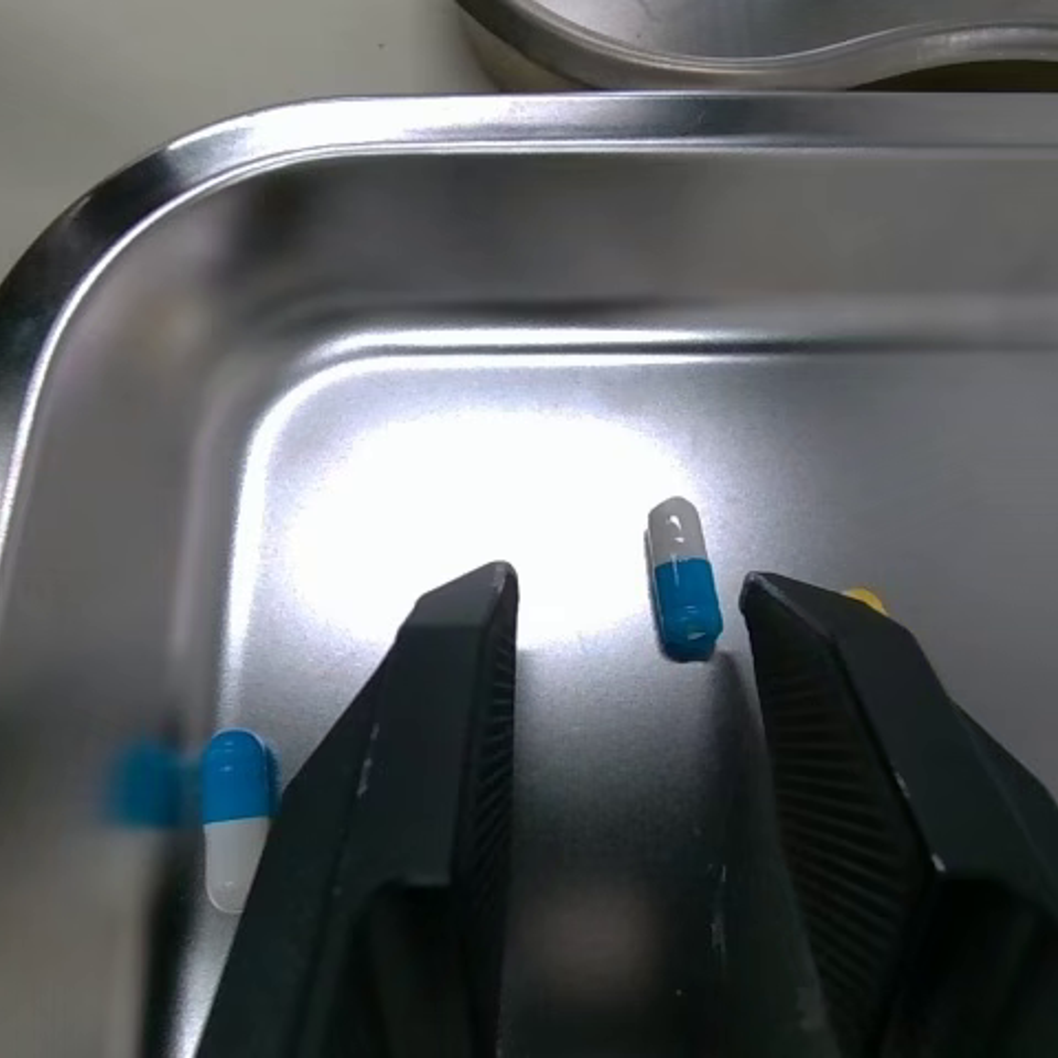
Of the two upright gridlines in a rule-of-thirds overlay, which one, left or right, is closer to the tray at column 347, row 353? left
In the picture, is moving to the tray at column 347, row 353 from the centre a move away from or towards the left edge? towards
